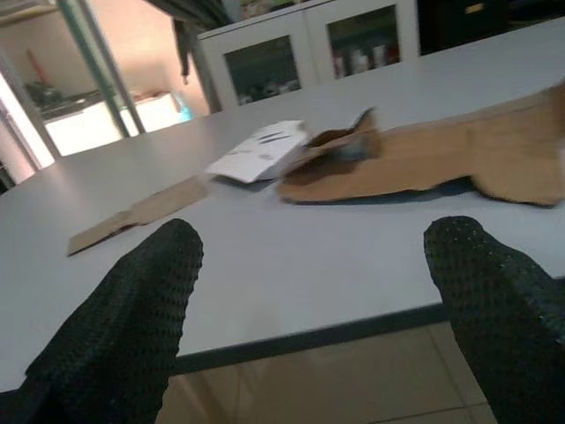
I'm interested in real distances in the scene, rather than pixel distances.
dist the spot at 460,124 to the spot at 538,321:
33.0 cm
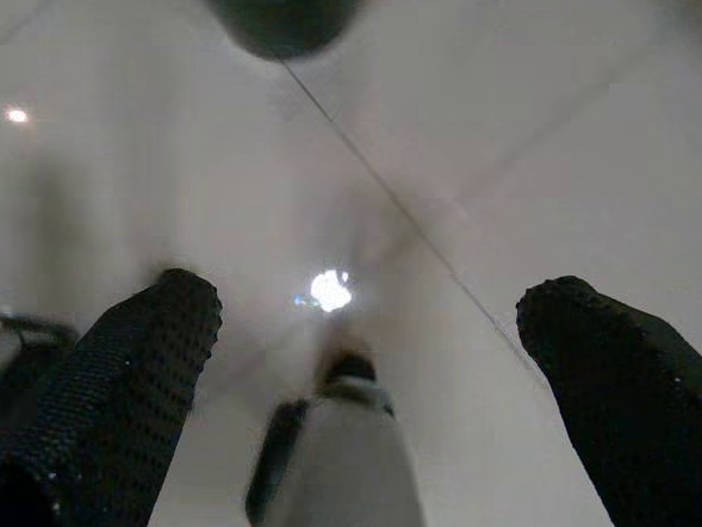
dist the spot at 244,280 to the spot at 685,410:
60.4 cm
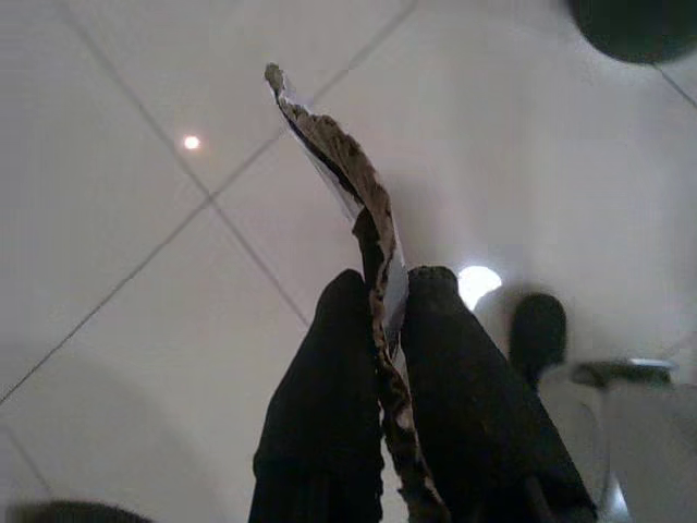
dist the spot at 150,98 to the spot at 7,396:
56.5 cm
